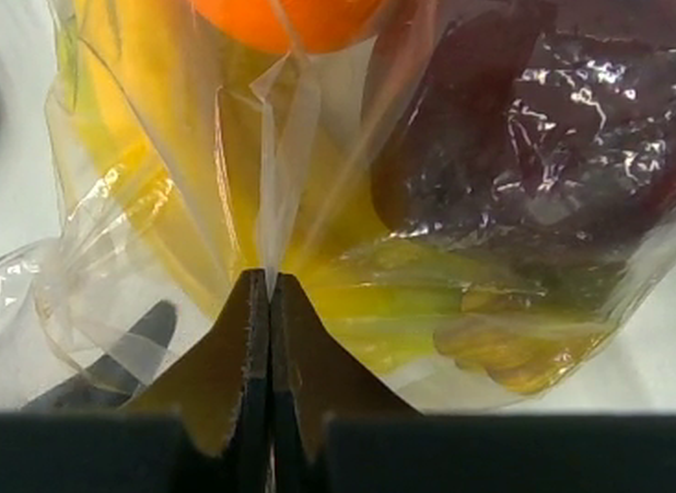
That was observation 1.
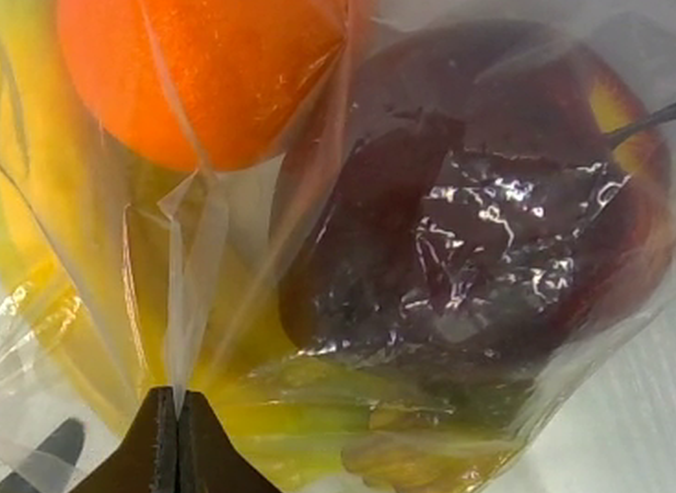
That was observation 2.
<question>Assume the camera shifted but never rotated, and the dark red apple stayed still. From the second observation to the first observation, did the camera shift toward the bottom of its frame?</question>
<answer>yes</answer>
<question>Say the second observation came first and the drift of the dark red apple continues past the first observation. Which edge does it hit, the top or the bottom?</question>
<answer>the top</answer>
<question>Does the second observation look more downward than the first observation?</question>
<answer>no</answer>
